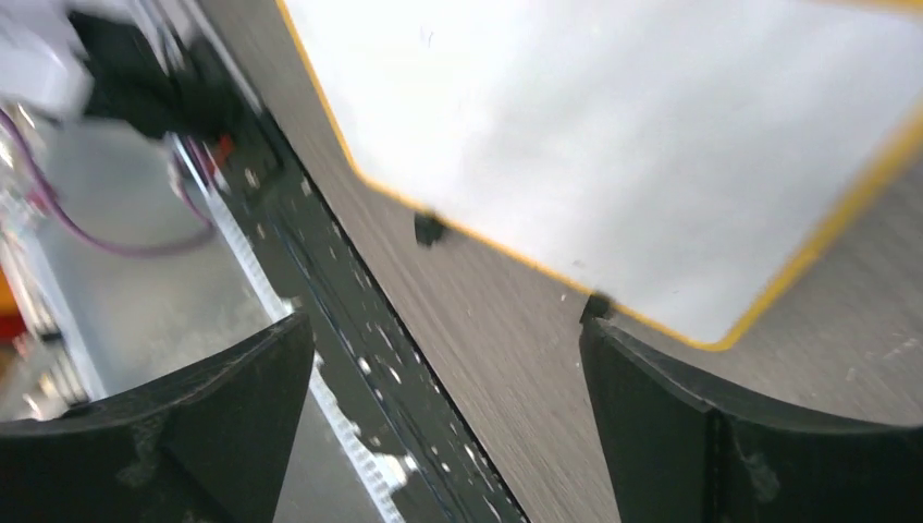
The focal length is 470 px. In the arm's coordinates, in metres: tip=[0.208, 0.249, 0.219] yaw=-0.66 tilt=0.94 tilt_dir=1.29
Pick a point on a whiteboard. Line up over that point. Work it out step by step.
Whiteboard: pixel (655, 141)
Where the gripper would land: (575, 288)
Error right in the image ≈ 0.056 m
Error up in the image ≈ 0.068 m
Image right, in the arm's axes = (cos(yaw), sin(yaw)) = (cos(-0.66), sin(-0.66)) = (0.790, -0.613)
Image up, in the arm's axes = (-sin(yaw), cos(yaw)) = (0.613, 0.790)
Move = error right · image right + error up · image up = 0.056 · (0.790, -0.613) + 0.068 · (0.613, 0.790) = (0.086, 0.019) m
Target = tip + move = (0.208, 0.249) + (0.086, 0.019) = (0.294, 0.268) m
Length of the move = √(0.086² + 0.019²) = 0.088 m
Lined up to begin with (within 0.02 m)? 0.088 ≥ 0.02, so no
